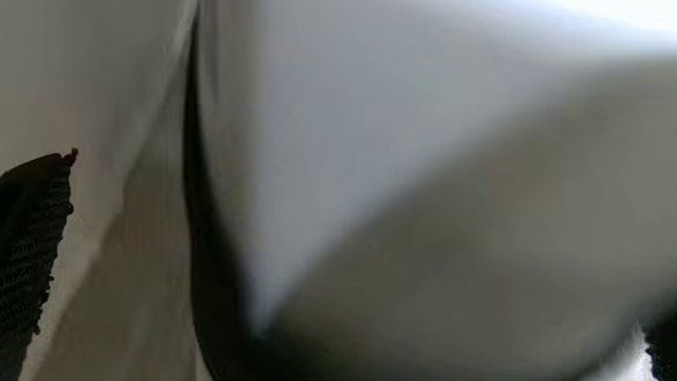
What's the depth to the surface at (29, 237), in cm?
Maybe 9.7 cm.

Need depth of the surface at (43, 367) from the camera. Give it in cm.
Its depth is about 24.2 cm.

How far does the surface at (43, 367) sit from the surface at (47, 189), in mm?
Roughly 161 mm in a straight line.

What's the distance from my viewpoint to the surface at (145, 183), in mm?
I'd say 289 mm.

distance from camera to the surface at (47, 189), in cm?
I'd say 10.5 cm.

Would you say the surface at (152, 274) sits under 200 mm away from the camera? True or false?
False

